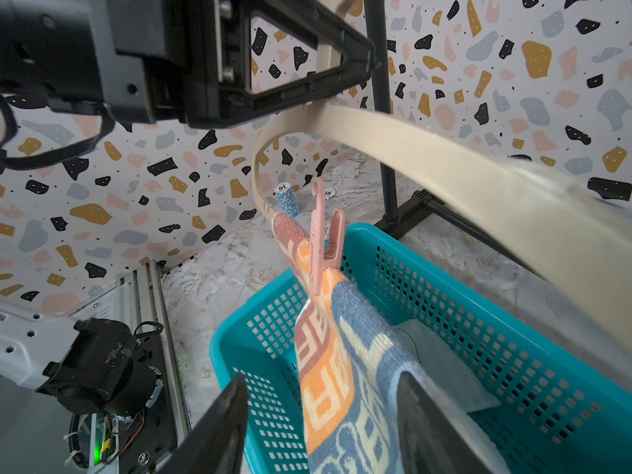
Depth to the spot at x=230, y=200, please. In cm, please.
approx. 68.6 centimetres

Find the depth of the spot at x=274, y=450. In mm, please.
approx. 257 millimetres

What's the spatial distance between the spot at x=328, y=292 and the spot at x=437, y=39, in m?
approx. 0.632 metres

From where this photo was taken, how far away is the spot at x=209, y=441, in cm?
approx. 6.6 centimetres

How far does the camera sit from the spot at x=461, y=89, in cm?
approx. 57.2 centimetres

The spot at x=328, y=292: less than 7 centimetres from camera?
no

